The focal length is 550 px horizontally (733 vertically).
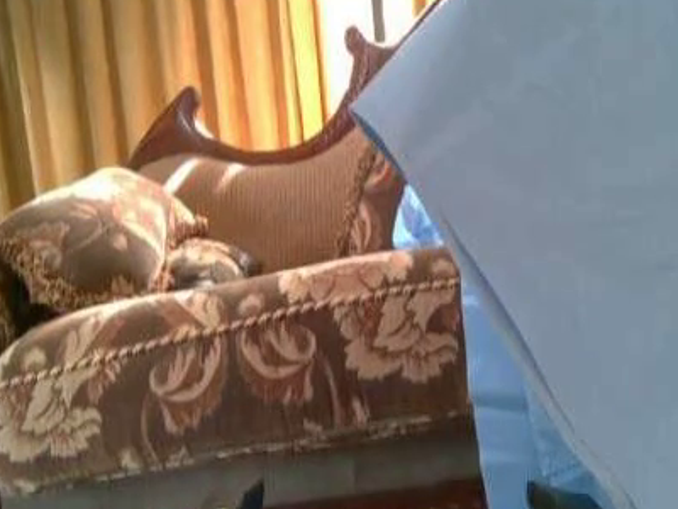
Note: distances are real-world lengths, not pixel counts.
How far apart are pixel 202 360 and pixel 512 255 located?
0.832 meters

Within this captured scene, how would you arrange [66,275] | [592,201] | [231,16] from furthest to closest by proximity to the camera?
[231,16] → [66,275] → [592,201]

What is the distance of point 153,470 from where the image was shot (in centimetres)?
92.4

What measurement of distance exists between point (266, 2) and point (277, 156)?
0.829 metres

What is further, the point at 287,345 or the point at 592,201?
the point at 287,345

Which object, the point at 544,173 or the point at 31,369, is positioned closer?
the point at 544,173

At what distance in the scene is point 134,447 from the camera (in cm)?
91.5

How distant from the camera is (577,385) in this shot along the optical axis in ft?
0.424

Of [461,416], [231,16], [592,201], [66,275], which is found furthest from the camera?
[231,16]

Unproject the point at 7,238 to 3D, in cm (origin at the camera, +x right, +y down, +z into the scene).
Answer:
(-64.6, -2.1, 110.2)

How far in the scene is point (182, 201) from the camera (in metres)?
1.842

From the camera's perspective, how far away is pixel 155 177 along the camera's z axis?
1886mm

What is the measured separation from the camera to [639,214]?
5.88 inches

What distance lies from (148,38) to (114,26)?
15.9cm

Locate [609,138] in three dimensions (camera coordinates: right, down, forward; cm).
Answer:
(7.6, -2.4, 15.3)

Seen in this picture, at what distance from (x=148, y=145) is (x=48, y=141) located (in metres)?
1.021

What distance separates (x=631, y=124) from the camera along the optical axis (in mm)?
153

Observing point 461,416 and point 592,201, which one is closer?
point 592,201

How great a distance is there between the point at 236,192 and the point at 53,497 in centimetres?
98.2

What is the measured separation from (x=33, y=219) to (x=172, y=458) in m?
0.503

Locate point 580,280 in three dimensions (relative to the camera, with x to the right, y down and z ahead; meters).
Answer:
(0.064, 0.005, 0.142)

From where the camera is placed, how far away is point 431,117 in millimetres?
148

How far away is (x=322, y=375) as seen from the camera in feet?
2.932
